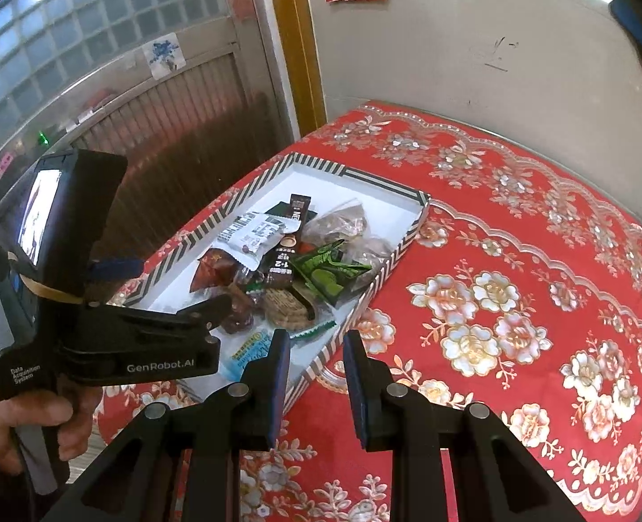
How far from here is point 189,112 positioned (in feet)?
1.573

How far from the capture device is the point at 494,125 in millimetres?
470

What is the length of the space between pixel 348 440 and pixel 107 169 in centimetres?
24.5

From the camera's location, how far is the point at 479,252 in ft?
0.964

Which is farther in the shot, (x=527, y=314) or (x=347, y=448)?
(x=527, y=314)

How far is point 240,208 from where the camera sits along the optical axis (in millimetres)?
368

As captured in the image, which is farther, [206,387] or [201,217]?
[201,217]

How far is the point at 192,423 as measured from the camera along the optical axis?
0.212 ft

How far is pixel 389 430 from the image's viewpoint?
65mm

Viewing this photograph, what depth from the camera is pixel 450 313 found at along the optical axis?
25.3 centimetres

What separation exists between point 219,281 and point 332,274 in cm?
12.6

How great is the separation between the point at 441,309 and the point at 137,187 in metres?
0.575

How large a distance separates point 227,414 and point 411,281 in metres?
0.250

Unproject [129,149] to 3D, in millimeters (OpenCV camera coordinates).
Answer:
(-370, -224, 410)

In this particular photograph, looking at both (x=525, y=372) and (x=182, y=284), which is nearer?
(x=525, y=372)

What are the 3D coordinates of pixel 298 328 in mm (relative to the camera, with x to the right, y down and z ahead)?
(-19, 58, 233)

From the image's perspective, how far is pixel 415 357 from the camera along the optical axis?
232mm
